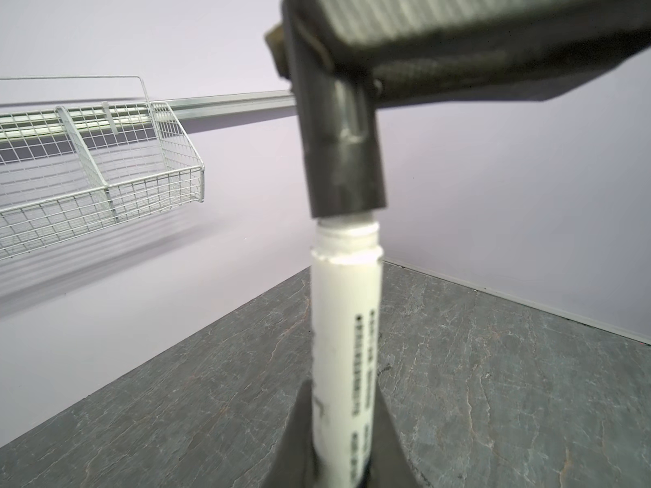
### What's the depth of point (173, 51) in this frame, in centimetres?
44.8 centimetres

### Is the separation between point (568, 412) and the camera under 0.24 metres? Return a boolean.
False

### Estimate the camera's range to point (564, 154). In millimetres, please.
436 millimetres

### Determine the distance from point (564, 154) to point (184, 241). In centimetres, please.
67.8 centimetres

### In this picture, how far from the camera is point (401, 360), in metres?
0.427 metres

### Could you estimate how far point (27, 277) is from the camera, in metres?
0.402 metres

